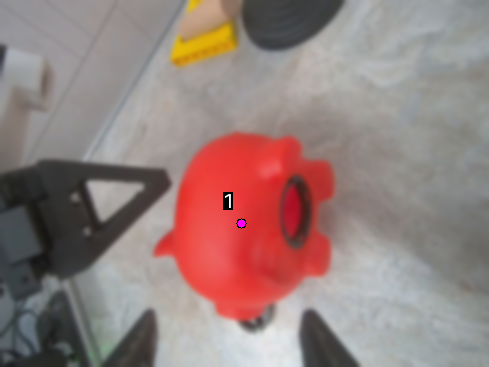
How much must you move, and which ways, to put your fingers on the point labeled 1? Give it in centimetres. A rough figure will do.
right by 1, up by 1 and forward by 5

